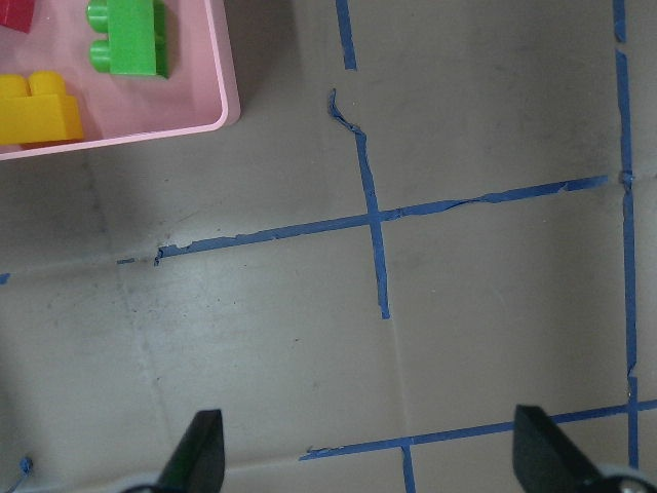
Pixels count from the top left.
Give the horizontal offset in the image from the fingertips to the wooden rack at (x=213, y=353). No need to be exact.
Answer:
No wooden rack in view, so I can't say.
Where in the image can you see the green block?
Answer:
(x=128, y=35)
